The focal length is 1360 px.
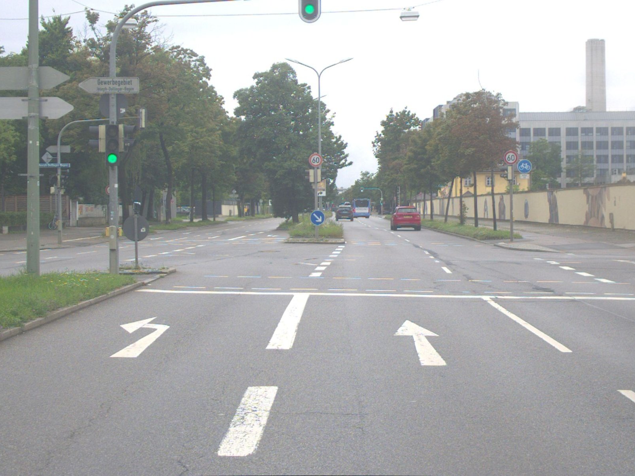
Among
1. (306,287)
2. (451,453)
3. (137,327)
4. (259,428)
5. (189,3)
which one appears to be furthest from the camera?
(189,3)

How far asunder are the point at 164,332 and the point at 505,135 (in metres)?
48.8

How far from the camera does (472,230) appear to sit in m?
72.2

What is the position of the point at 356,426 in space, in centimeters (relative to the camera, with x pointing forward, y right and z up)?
(940, 27, -130)

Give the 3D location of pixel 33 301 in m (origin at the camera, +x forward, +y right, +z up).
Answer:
(17.02, -3.56, -0.79)

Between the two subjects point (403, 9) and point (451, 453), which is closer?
point (451, 453)

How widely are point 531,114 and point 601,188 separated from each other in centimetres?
1035

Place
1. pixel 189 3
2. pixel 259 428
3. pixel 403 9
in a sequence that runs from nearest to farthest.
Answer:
pixel 259 428, pixel 189 3, pixel 403 9

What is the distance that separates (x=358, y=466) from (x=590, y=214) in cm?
6862

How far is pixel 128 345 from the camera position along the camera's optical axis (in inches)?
569

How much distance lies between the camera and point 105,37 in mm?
79027

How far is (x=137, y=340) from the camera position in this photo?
1495 cm

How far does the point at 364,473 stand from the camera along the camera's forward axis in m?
7.88

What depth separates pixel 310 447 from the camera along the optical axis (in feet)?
28.1

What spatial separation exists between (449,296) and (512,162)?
158 ft

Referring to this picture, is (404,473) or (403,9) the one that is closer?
(404,473)

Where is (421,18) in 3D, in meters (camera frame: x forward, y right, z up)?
(50.65, 3.87, 8.14)

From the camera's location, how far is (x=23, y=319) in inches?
616

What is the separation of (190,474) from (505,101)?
57115 millimetres

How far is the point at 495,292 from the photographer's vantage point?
78.8 feet

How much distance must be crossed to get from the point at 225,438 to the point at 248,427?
1.52 feet

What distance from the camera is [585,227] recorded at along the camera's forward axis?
76216 millimetres
